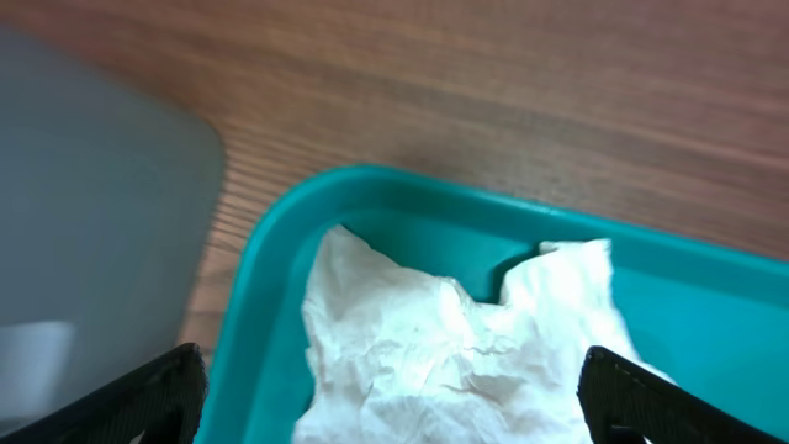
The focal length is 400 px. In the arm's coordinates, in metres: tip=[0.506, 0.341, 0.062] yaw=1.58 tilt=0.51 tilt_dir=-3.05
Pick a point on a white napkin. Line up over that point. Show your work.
White napkin: at (441, 369)
Spot straight below the gripper: (397, 328)
Error right in the picture ≈ 0.016 m
Error up in the picture ≈ -0.013 m
Picture right, in the arm's axes = (cos(yaw), sin(yaw)) = (cos(1.58), sin(1.58)) = (-0.009, 1.000)
Picture up, in the arm's axes = (-sin(yaw), cos(yaw)) = (-1.000, -0.009)
Move = error right × picture right + error up × picture up = 0.016 × (-0.009, 1.000) + (-0.013) × (-1.000, -0.009) = (0.013, 0.016) m
Target = tip + move = (0.506, 0.341) + (0.013, 0.016) = (0.519, 0.357) m
Distance to move = √(0.013² + 0.016²) = 0.021 m
Lined up to begin with (within 0.02 m)? 0.021 ≥ 0.02, so no
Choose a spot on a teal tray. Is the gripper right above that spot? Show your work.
Teal tray: at (699, 291)
Spot straight below the gripper: (397, 328)
Error right in the picture ≈ 0.116 m
Error up in the picture ≈ 0.013 m
Picture right, in the arm's axes = (cos(yaw), sin(yaw)) = (cos(1.58), sin(1.58)) = (-0.009, 1.000)
Picture up, in the arm's axes = (-sin(yaw), cos(yaw)) = (-1.000, -0.009)
Move = error right × picture right + error up × picture up = 0.116 × (-0.009, 1.000) + 0.013 × (-1.000, -0.009) = (-0.014, 0.116) m
Target = tip + move = (0.506, 0.341) + (-0.014, 0.116) = (0.492, 0.457) m
Distance to move = √((-0.014)² + 0.116²) = 0.117 m
Lined up (within 0.02 m)? 0.117 ≥ 0.02, so no
